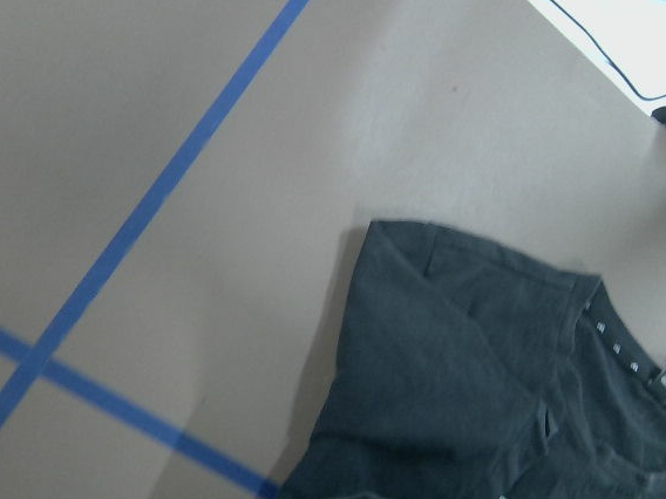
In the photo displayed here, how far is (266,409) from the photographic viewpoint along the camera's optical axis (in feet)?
0.964

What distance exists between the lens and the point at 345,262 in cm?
33.1

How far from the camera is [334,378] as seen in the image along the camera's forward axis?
12.25 inches

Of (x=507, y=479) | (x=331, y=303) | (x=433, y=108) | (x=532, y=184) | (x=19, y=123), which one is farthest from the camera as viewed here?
(x=532, y=184)

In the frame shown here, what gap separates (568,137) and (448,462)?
265mm

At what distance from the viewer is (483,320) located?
0.347 m

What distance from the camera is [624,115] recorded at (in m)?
0.460

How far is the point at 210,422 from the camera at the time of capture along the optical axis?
0.280 metres

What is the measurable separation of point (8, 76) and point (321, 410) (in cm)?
24.0

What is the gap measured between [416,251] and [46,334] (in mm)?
210

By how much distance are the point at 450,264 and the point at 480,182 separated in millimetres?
73

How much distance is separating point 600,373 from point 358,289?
0.661ft

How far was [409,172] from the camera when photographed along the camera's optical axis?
1.189 feet

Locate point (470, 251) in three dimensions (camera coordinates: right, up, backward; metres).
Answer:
(0.091, -0.001, -0.361)

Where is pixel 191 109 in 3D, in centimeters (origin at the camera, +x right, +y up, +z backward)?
(-8.0, 7.9, -30.9)

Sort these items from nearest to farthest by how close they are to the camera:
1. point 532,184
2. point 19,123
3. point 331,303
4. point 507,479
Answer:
1. point 19,123
2. point 331,303
3. point 507,479
4. point 532,184

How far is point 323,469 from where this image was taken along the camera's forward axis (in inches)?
11.35

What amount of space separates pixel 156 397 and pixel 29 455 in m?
0.060

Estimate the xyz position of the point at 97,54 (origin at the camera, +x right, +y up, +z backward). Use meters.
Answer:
(-0.126, 0.105, -0.294)

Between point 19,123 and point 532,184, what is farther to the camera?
point 532,184

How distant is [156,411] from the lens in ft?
0.889

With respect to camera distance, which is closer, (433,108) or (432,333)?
(432,333)
